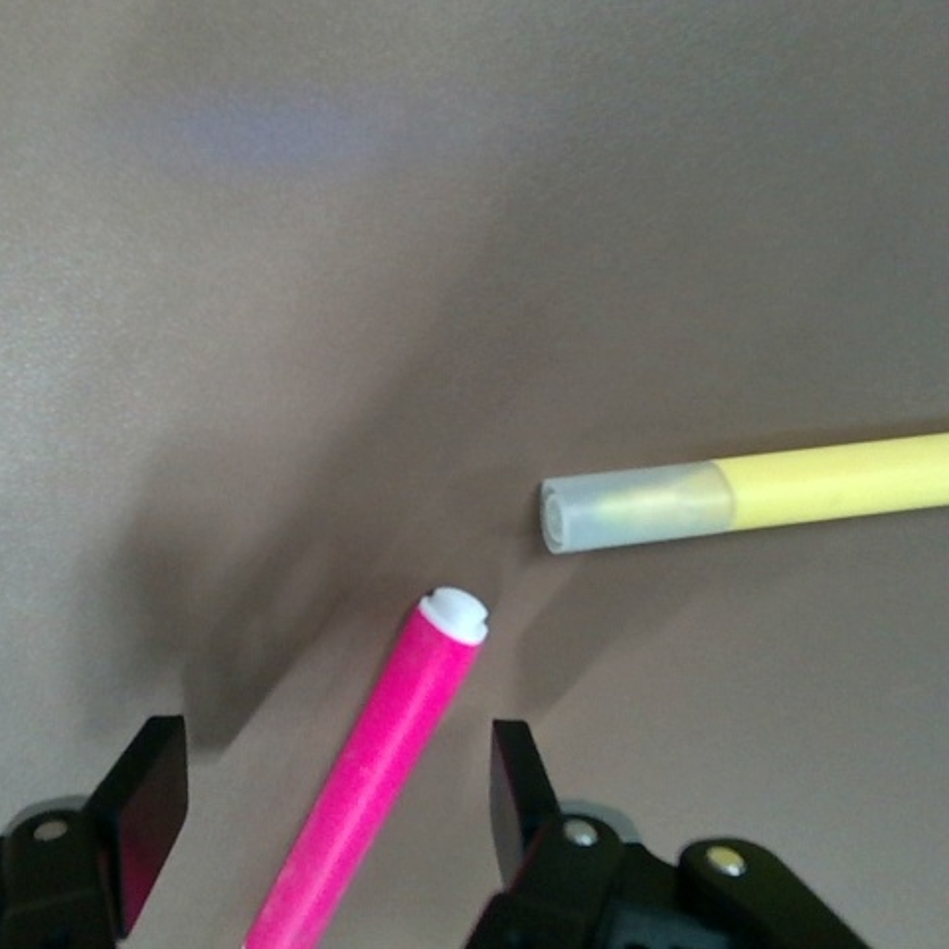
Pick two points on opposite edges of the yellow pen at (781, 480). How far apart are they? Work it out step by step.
Real size ≈ 1.5 cm
Edges: (778, 451), (786, 524)
Size in the image = √((786 - 778)² + (524 - 451)²) = 73 px
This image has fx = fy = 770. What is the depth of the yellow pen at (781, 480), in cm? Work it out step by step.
Distance = focal length × real size / size in the image = 770 × 1.5 / 73 = 15.8 cm
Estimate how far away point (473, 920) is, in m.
0.187
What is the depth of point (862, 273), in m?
0.154
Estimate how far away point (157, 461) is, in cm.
14.5
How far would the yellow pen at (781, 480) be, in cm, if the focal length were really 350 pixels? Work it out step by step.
Distance = focal length × real size / size in the image = 350 × 1.5 / 73 = 7.2 cm
